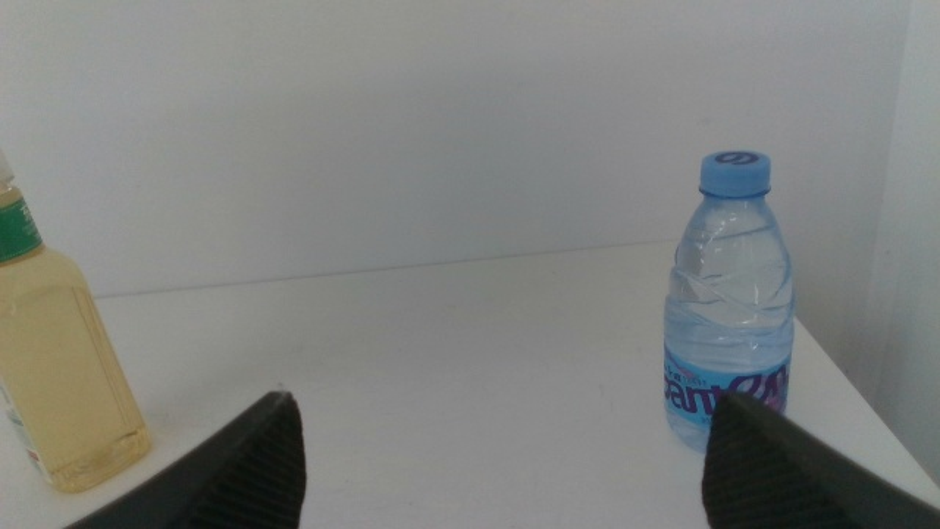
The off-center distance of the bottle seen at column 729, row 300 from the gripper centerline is 12.4 cm to the right.
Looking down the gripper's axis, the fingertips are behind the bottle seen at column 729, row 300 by 21.1 cm.
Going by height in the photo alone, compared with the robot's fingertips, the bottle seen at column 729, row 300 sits higher.
